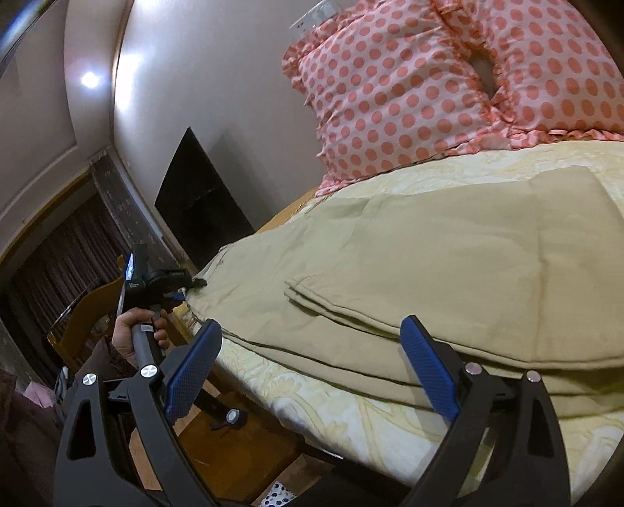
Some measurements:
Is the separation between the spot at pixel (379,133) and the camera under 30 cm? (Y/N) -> N
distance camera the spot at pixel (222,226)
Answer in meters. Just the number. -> 1.106
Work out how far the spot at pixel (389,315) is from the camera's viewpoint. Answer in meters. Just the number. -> 0.142
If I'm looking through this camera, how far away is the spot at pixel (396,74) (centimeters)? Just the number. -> 35.7
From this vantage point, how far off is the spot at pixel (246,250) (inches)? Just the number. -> 17.2
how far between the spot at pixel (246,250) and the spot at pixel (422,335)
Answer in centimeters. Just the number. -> 38.5
